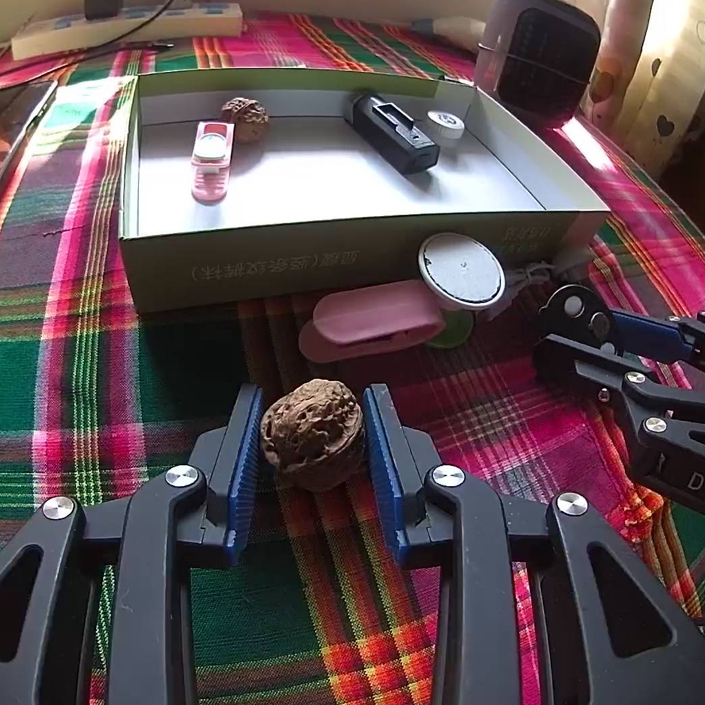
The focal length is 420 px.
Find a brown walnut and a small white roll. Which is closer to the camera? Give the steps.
Brown walnut: pixel (312, 433), depth ≈ 9.8 cm
Small white roll: pixel (446, 124), depth ≈ 24.3 cm
Compare the depths: 9.8 < 24.3
Closer to the camera: brown walnut
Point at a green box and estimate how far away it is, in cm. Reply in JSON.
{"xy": [246, 265], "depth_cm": 13.4}
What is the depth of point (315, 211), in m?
0.19
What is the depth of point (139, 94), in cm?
20.1
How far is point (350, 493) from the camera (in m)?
0.11
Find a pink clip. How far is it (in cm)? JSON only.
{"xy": [211, 161], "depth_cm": 17.0}
